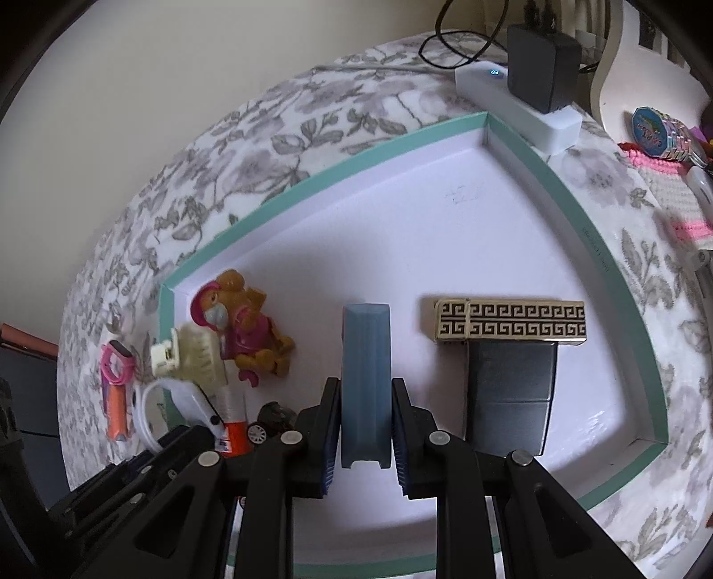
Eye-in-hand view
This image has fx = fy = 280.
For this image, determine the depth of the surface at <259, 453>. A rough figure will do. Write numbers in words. Seven centimetres
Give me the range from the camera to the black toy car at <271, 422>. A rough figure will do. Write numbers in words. Twelve centimetres
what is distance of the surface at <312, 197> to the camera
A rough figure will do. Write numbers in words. Seventeen centimetres
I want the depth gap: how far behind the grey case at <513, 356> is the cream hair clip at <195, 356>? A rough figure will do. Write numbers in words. Six centimetres
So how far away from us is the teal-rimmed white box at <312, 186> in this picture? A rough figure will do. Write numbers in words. Sixteen centimetres
